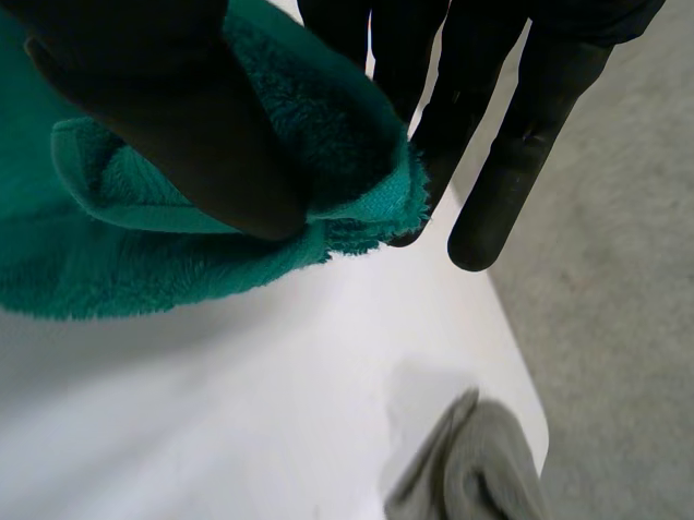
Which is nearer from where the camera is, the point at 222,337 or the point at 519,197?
the point at 519,197

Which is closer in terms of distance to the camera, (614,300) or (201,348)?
(201,348)

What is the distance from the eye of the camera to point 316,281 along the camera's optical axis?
36.3 centimetres

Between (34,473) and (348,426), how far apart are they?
0.208 meters

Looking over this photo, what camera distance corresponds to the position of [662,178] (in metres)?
0.551

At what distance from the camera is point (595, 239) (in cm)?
60.8

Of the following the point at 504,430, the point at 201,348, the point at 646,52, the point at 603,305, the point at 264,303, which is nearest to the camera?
the point at 201,348

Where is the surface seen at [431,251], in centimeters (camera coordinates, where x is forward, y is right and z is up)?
(55.7, 10.9, 1.1)

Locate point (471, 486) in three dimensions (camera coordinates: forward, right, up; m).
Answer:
(0.342, 0.100, -0.181)

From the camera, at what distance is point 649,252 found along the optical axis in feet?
1.890

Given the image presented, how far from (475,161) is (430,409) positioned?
16.05 inches

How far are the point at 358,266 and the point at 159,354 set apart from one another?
0.707 feet

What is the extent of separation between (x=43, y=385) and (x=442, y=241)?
490 mm

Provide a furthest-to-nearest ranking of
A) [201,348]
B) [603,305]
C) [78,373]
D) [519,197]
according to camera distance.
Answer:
[603,305] → [201,348] → [78,373] → [519,197]

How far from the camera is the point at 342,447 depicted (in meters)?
0.323

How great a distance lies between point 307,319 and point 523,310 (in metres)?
0.468

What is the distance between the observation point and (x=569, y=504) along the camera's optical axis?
712mm

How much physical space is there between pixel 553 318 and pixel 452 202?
0.781 feet

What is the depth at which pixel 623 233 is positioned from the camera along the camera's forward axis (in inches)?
23.15

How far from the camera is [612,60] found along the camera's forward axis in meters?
0.553

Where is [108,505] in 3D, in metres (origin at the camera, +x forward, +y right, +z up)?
(0.200, -0.112, -0.115)

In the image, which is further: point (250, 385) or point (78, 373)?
point (250, 385)

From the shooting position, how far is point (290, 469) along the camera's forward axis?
0.282 metres
